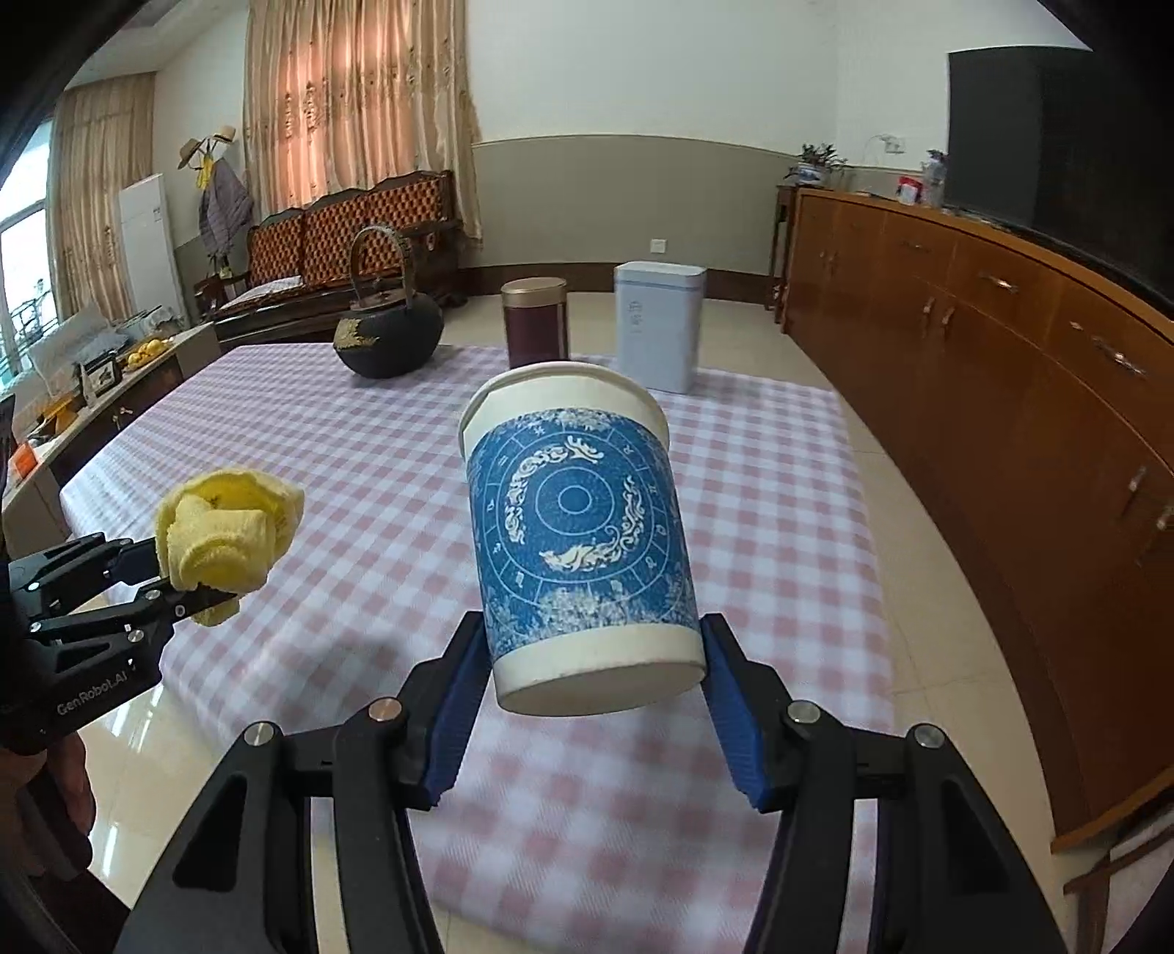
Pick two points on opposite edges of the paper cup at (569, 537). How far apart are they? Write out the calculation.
Physical size: about 5.1 cm
Opposite edges: (475, 553), (680, 520)
Size in the image = sqrt((680 - 475)^2 + (553 - 520)^2) = 208 px
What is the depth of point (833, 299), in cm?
142.2
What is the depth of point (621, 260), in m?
2.285
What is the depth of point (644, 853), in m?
0.142
